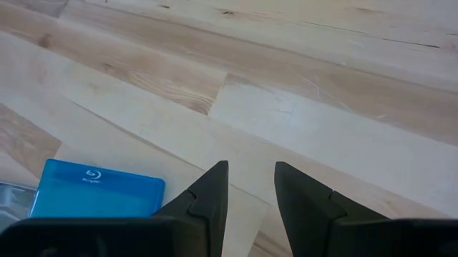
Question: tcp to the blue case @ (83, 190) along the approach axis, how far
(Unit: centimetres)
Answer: 8.5

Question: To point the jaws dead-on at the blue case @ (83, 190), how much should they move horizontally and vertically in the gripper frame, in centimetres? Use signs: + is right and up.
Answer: (-14.7, -7.3)

